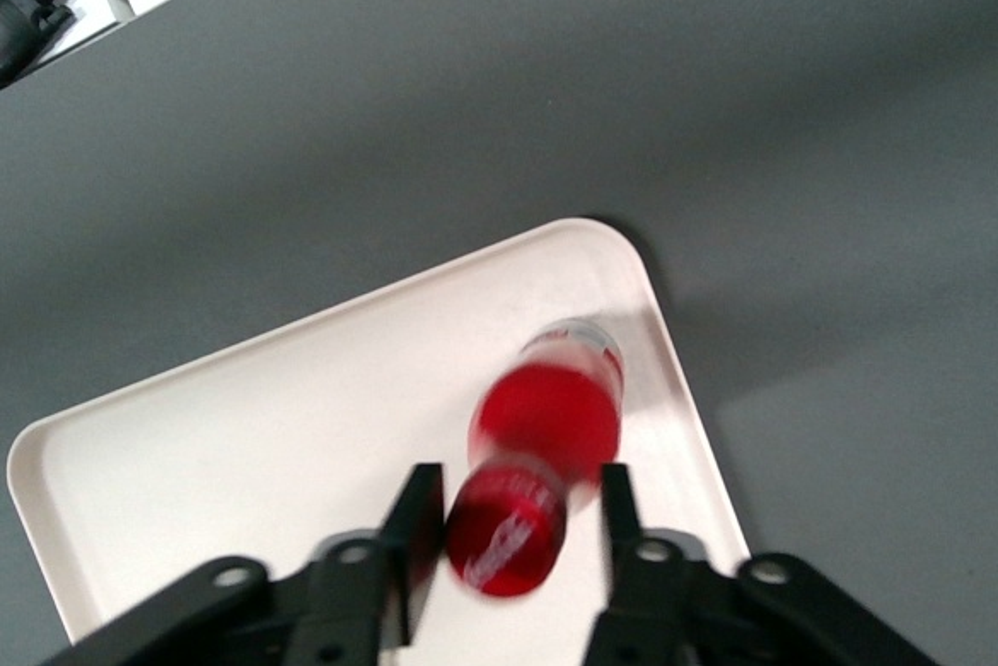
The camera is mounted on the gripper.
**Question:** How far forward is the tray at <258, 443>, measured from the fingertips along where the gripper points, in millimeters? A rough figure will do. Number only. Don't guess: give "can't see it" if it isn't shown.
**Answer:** 188

